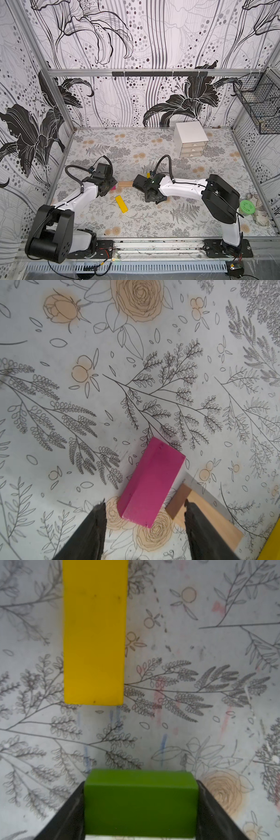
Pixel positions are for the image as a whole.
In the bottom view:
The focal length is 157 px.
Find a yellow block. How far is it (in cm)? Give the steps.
Pixel: (94, 632)
Edges: (63, 632), (125, 632)
Apparent span = 125 − 63 = 62 px
Physical span ≈ 2.9 cm
Distance from the camera = focal length × physical span ÷ apparent span = 157 × 2.9 ÷ 62 = 7.3 cm
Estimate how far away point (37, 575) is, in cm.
8.3
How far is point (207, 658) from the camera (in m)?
0.10
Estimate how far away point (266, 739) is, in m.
0.11
